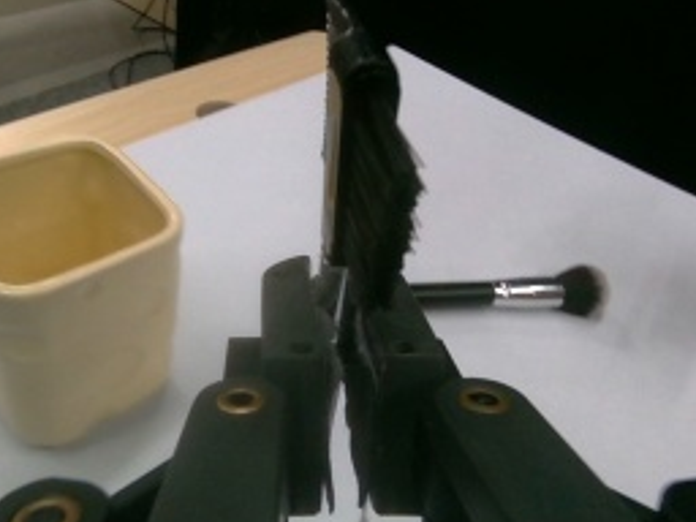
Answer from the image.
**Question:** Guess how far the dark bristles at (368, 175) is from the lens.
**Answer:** 0.081 m.

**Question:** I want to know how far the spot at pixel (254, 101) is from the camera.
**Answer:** 0.520 m.

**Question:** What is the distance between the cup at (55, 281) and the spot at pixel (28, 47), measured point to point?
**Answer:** 1.788 m.

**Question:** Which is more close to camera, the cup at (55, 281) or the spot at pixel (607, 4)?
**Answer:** The cup at (55, 281).

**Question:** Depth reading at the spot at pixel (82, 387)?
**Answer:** 0.231 m.

